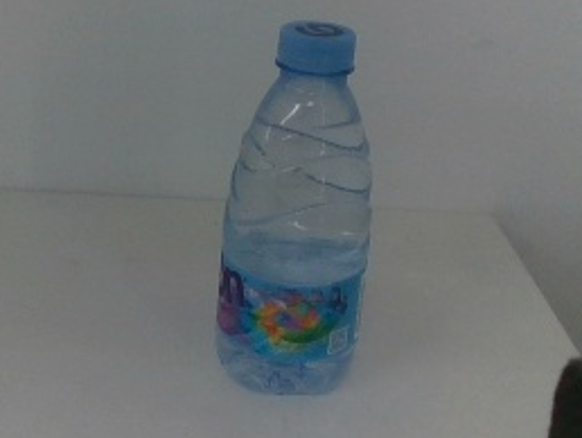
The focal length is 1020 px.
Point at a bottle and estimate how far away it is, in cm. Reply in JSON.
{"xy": [296, 220], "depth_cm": 43.6}
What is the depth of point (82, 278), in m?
0.572
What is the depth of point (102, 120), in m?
0.646
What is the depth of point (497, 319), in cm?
55.9
